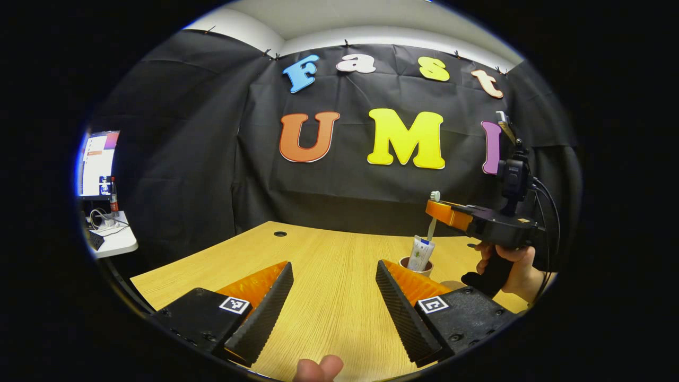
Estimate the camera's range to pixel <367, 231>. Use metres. approx. 0.708 metres
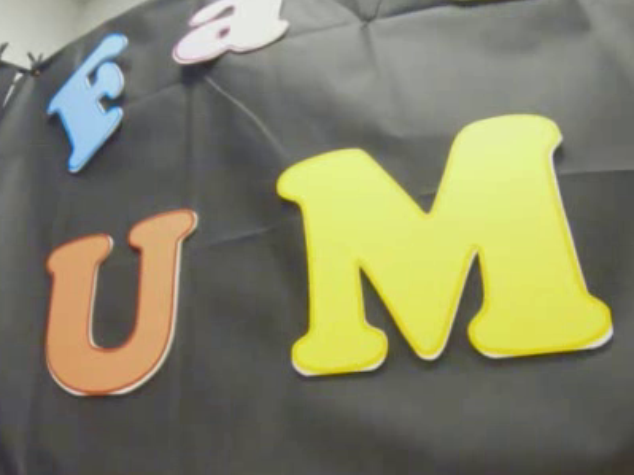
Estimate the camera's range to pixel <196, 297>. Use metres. approx. 0.662 metres
